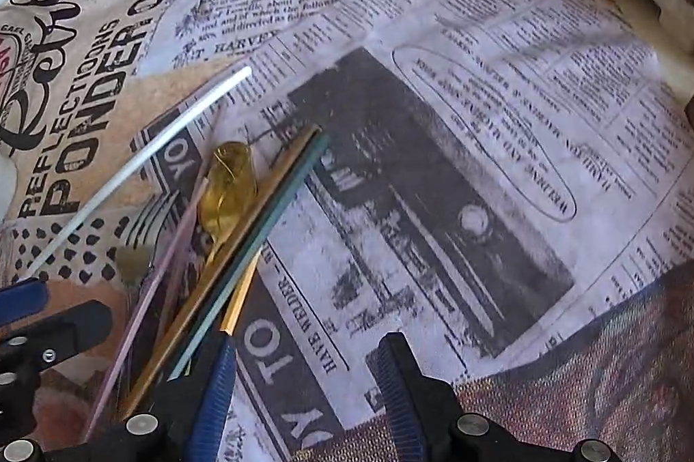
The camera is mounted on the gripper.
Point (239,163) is 17 millimetres above the work surface.
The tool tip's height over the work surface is 36 millimetres.
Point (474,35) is 0 millimetres above the work surface.
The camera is 164 millimetres above the work surface.
